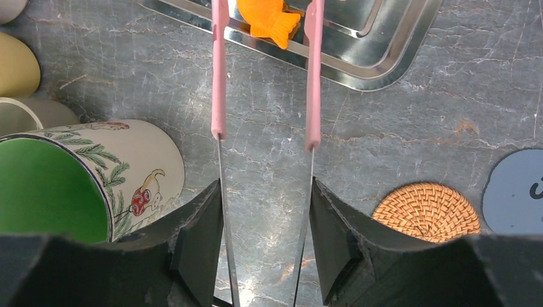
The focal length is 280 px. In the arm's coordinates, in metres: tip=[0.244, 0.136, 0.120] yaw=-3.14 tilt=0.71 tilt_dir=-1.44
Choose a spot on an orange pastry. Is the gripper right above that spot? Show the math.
Orange pastry: pixel (272, 22)
Going straight down, the gripper lands at: (282, 150)
Error right in the picture ≈ -0.006 m
Error up in the picture ≈ 0.106 m
Picture right, in the arm's axes = (cos(yaw), sin(yaw)) = (cos(-3.14), sin(-3.14)) = (-1.000, -0.002)
Picture up, in the arm's axes = (-sin(yaw), cos(yaw)) = (0.002, -1.000)
Move = error right * picture right + error up * picture up = -0.006 * (-1.000, -0.002) + 0.106 * (0.002, -1.000) = (0.006, -0.106) m
Target = tip + move = (0.244, 0.136) + (0.006, -0.106) = (0.250, 0.030) m
Distance to move = sqrt(0.006^2 + (-0.106)^2) = 0.106 m
Lined up (within 0.02 m)? 0.106 >= 0.02, so no
